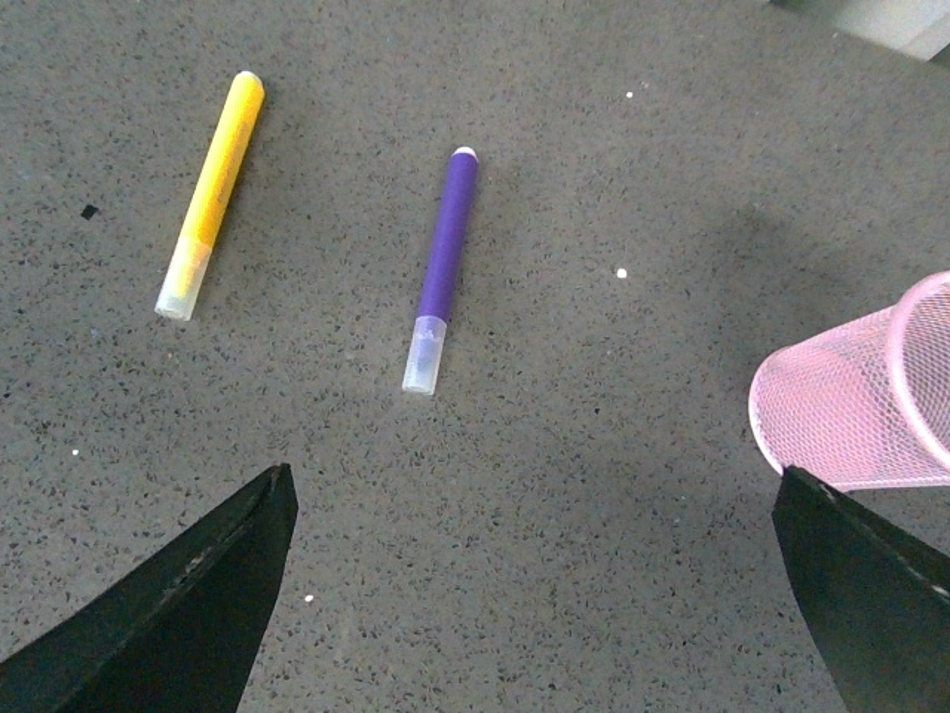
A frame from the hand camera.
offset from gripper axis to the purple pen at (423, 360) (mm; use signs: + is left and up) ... +32, -67
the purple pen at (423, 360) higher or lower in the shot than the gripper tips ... higher
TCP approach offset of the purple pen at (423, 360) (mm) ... 163
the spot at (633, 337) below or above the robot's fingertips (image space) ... above
